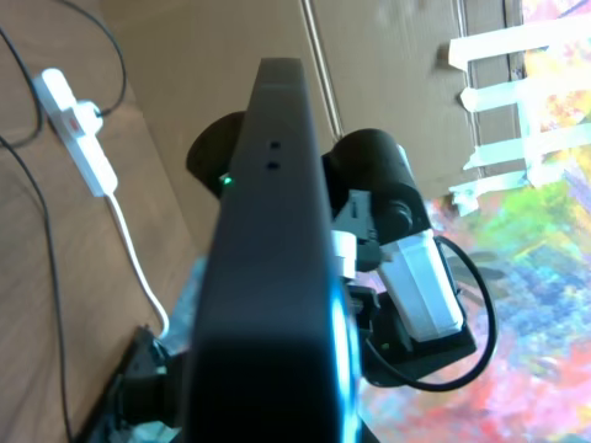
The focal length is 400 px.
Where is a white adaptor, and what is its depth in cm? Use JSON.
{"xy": [76, 121], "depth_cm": 60.0}
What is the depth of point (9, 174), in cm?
50.3
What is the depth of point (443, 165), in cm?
96.8
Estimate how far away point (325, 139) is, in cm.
96.2
